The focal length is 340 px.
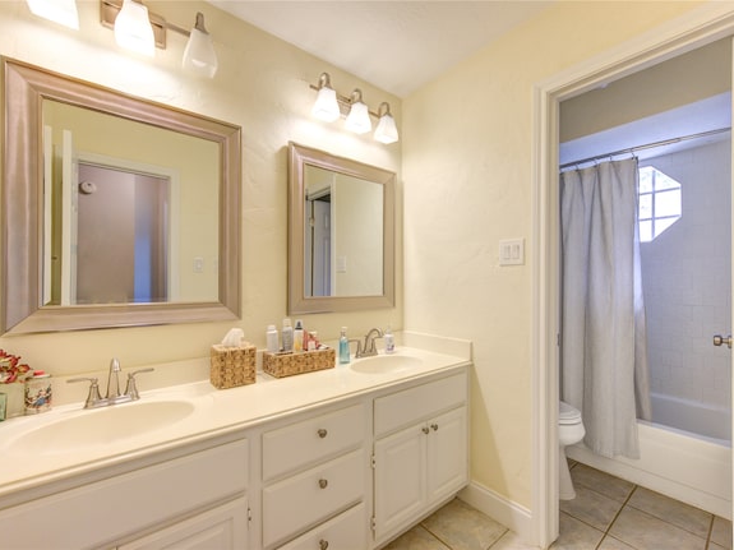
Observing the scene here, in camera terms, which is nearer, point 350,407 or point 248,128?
point 350,407

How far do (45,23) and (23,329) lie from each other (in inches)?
39.7

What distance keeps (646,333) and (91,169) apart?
3274mm

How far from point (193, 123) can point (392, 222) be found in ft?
3.74

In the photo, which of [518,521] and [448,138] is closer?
[518,521]

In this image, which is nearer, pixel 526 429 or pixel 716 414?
pixel 526 429

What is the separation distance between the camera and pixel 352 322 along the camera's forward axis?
6.32ft

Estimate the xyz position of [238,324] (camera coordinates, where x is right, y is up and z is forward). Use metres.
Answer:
(-0.56, -0.22, 1.53)

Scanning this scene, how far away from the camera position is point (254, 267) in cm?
158

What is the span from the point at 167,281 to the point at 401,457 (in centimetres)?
119

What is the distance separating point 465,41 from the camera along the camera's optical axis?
1663mm

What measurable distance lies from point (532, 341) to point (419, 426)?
0.63 meters

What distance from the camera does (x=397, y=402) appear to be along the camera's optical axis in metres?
1.43

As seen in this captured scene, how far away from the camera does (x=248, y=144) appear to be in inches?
61.6

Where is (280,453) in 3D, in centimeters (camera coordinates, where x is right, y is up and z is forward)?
(-27, -57, 111)

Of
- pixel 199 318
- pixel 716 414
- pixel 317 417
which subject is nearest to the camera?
pixel 317 417

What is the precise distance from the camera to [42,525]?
79cm

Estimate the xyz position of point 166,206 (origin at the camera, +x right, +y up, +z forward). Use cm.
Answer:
(-80, 28, 140)

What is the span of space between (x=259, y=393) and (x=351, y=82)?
1671 mm

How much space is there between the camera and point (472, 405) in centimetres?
178

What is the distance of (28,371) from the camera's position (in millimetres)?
1089

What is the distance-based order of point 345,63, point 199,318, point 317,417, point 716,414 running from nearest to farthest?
point 317,417, point 199,318, point 345,63, point 716,414

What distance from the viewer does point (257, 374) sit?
1525mm
